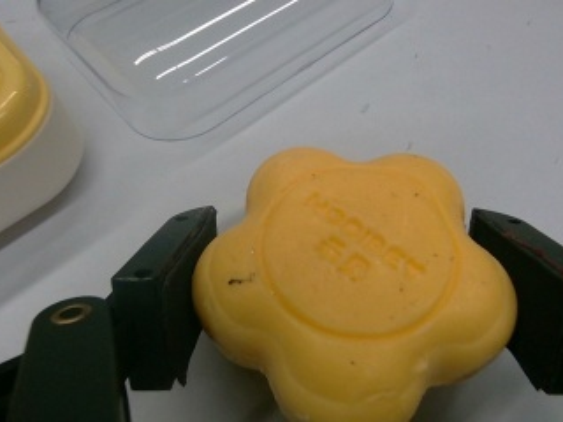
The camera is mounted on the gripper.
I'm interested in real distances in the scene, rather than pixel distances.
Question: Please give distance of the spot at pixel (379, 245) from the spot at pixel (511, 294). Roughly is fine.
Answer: 25 millimeters

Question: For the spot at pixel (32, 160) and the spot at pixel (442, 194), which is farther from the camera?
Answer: The spot at pixel (32, 160)

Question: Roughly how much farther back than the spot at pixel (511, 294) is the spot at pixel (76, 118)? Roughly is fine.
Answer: 81 millimeters

